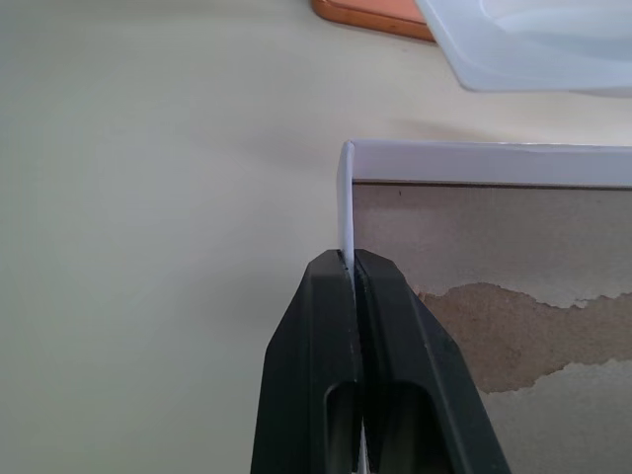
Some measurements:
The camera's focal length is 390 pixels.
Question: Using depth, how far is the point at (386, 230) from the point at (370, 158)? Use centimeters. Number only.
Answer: 2.1

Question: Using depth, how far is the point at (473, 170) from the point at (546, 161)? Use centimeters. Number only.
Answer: 2.2

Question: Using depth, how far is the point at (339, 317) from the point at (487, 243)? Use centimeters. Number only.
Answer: 6.8

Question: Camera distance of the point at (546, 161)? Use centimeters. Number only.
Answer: 11.5

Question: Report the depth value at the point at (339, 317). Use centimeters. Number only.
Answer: 6.7

